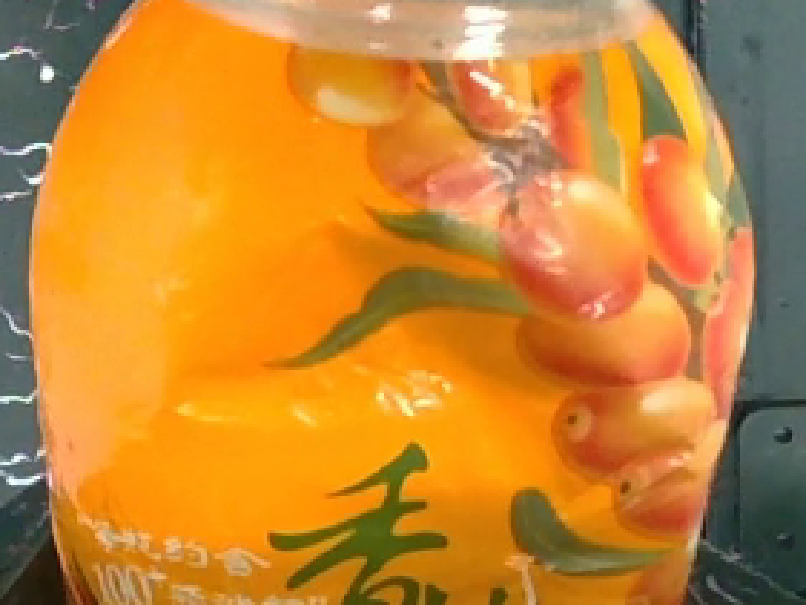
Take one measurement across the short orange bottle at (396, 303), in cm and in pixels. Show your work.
Actual size ≈ 6.0 cm
Edge pixels: (30, 303), (752, 303)
Apparent size = 752 - 30 = 722 px
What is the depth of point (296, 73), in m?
0.075
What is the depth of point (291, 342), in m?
0.079
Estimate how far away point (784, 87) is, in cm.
36.6
